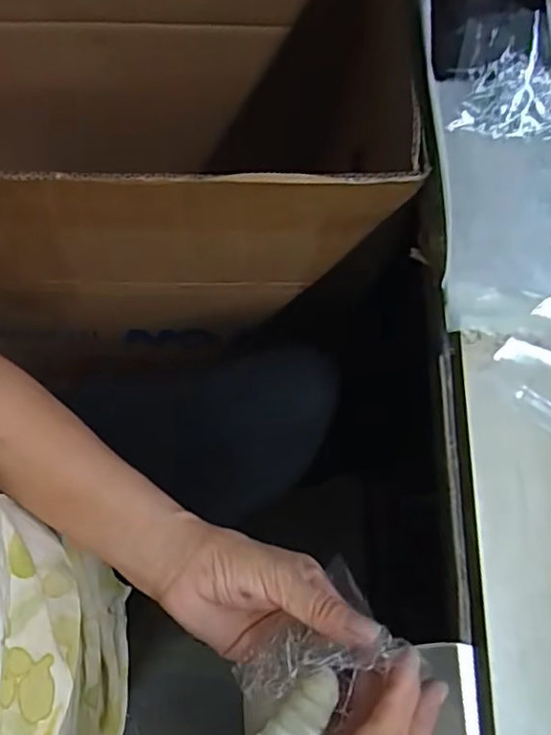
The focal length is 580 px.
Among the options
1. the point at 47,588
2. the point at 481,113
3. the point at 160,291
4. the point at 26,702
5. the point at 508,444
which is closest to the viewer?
the point at 26,702

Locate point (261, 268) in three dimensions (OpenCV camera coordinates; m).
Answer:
(-0.019, -0.088, 0.540)

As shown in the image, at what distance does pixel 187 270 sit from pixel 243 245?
2.48 inches

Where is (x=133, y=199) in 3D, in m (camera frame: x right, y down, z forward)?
(-0.108, -0.122, 0.422)

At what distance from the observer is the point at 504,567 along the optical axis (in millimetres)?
354

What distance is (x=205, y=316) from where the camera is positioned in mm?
623

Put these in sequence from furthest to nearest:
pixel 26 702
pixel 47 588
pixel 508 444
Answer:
pixel 508 444 → pixel 47 588 → pixel 26 702

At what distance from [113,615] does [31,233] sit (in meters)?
0.310

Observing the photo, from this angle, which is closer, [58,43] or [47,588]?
[47,588]

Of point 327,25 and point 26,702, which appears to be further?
point 327,25

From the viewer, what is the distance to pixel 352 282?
22.78 inches

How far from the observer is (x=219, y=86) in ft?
2.618

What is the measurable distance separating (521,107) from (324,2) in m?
0.336

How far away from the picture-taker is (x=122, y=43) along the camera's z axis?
0.703 metres

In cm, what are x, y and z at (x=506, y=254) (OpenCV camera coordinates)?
(14.7, -7.3, 42.7)

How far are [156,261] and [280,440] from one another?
193 millimetres

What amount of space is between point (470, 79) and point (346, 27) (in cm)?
31.2

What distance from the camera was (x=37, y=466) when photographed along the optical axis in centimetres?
33.0

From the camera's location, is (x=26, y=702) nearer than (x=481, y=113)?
Yes

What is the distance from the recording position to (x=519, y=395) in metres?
0.392

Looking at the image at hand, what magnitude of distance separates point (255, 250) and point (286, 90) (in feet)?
1.312

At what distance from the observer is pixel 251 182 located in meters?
0.421

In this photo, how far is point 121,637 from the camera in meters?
0.409
